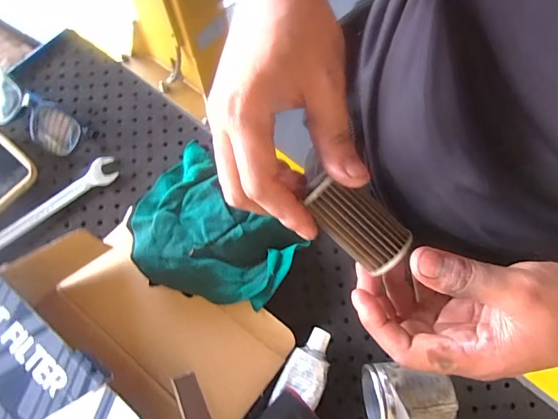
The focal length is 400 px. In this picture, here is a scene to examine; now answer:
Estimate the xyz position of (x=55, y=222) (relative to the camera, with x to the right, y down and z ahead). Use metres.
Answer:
(-0.209, 0.012, 0.374)

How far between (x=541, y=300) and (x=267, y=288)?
194 mm

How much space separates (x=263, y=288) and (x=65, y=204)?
0.682 feet

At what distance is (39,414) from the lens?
24.3 cm

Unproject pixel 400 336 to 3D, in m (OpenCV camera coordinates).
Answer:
(0.073, 0.076, 0.237)

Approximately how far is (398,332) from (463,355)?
0.119ft

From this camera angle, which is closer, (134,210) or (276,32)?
(276,32)

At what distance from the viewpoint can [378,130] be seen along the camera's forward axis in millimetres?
399

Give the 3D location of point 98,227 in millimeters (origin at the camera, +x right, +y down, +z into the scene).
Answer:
(-170, 17, 375)

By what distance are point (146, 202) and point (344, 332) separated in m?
0.21

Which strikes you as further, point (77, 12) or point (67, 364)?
point (77, 12)

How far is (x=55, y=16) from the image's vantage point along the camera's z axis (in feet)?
4.51

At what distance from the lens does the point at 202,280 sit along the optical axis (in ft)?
1.09

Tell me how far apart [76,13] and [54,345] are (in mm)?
1489

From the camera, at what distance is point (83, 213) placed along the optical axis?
378 mm

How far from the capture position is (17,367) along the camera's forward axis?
0.25m

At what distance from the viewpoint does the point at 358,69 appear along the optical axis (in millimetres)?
409

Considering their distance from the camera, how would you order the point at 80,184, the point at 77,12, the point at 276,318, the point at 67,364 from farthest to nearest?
1. the point at 77,12
2. the point at 80,184
3. the point at 276,318
4. the point at 67,364

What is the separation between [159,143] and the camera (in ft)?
1.32

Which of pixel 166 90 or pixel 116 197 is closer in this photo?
pixel 116 197

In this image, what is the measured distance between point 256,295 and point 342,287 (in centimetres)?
7.7

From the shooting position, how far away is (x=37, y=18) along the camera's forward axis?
4.417 feet

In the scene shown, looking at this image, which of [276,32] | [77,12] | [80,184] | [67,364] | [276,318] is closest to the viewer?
[276,32]
